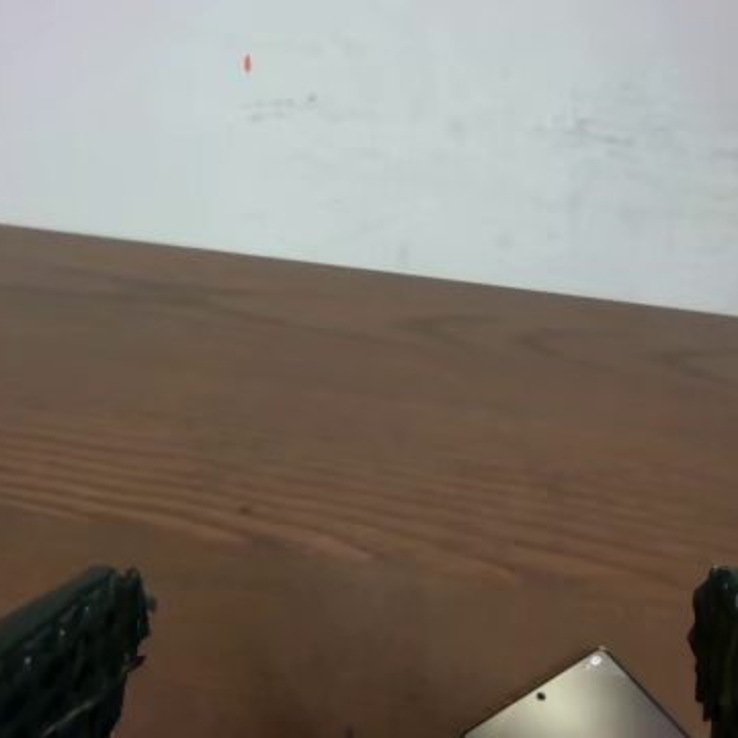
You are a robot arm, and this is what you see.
Please report the left/right offset of the phone from the gripper. Reply in plain English.
Probably 6.6 cm right.
Tell me how much farther the gripper must advance to line up with the phone. Reply in plain English.
10.2 cm forward.
